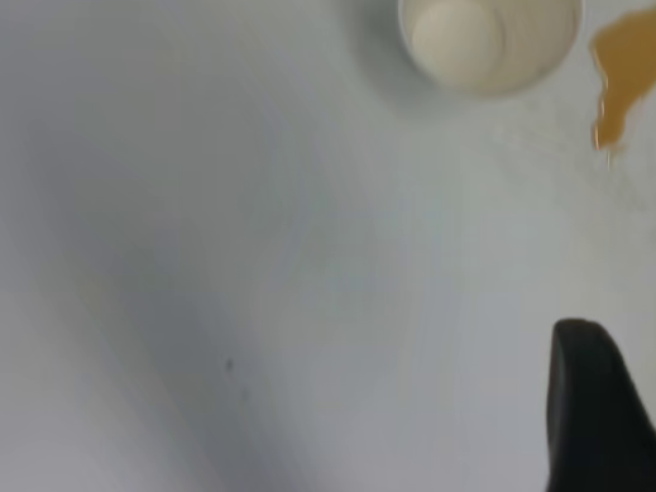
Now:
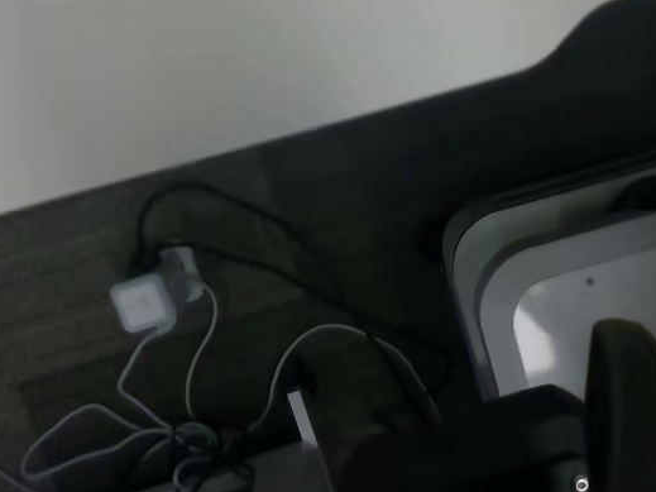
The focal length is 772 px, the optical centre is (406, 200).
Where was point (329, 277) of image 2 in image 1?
out of view
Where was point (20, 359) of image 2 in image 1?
out of view
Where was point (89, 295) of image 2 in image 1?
out of view
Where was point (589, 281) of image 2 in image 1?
out of view
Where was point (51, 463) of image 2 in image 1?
out of view
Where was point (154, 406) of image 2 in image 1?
out of view
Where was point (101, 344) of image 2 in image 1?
out of view
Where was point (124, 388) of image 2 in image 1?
out of view
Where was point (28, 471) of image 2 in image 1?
out of view
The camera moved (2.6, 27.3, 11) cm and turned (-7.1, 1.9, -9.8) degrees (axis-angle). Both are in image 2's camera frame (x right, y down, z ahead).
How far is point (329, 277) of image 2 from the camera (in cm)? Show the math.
Match in image 1: out of view, so can't triangulate
Depth ≈ 140.8 cm
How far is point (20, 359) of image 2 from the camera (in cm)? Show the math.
Match in image 1: out of view, so can't triangulate
Depth ≈ 139.5 cm
